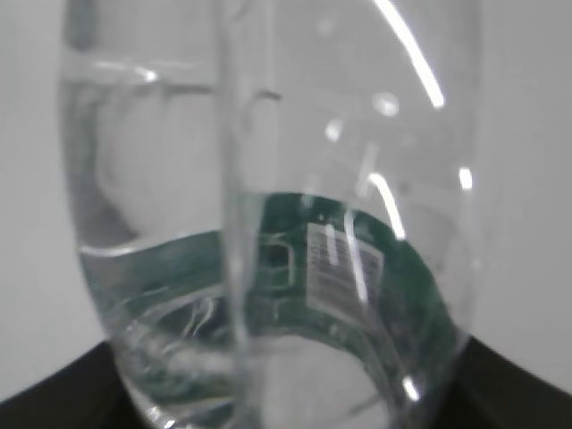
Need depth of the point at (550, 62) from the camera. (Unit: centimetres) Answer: Depth: 29.2 cm.
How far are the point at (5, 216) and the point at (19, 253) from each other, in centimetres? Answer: Around 2.9 cm, point to point.
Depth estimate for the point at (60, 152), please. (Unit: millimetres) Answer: It's 353 mm away.
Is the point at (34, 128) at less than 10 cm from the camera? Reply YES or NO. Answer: NO
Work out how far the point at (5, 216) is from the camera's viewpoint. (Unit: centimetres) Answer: About 29.0 cm.
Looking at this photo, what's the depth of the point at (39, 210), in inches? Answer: Depth: 12.9 in.
